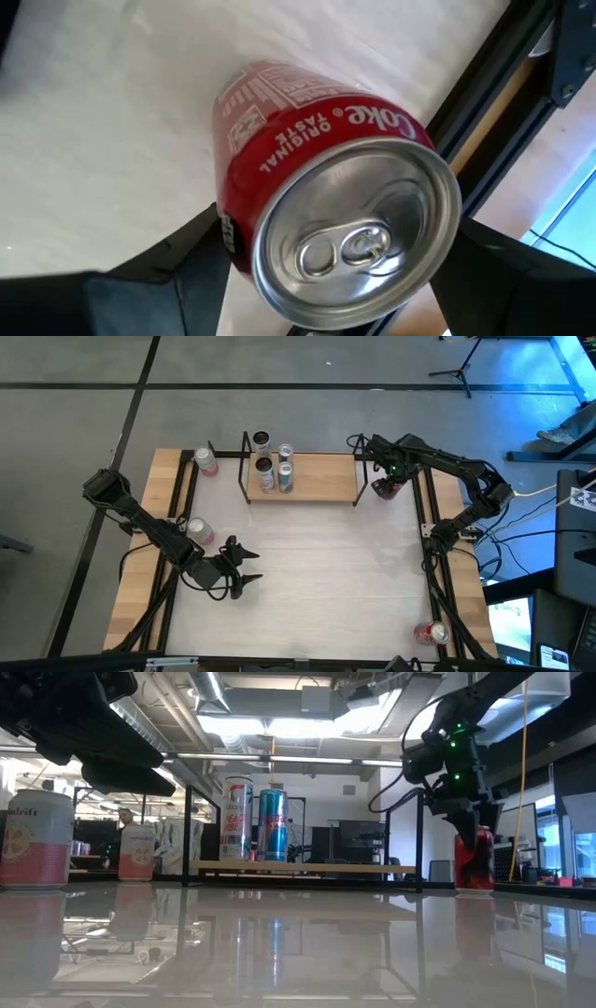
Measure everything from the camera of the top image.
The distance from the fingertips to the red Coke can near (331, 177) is 0.042 m.
